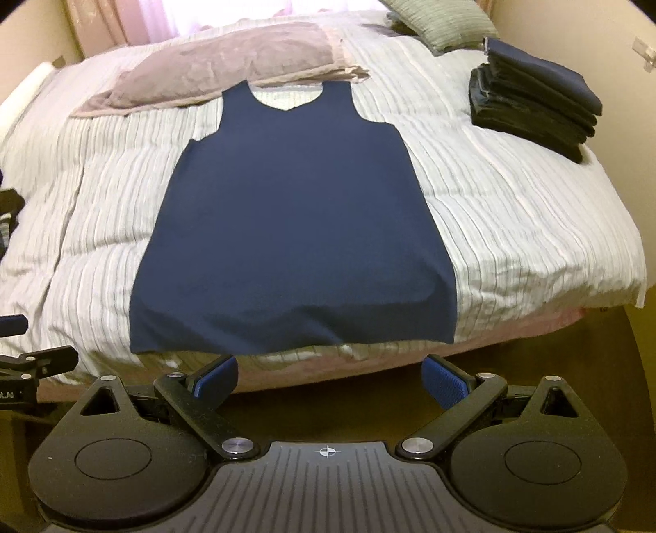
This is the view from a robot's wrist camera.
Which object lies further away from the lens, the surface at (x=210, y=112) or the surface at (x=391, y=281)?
The surface at (x=210, y=112).
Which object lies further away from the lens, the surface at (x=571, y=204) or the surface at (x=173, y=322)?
The surface at (x=571, y=204).
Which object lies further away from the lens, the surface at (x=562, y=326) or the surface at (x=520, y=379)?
The surface at (x=520, y=379).
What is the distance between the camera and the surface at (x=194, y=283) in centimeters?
39.4 centimeters.
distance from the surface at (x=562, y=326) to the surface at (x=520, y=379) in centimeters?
35.8 centimeters.
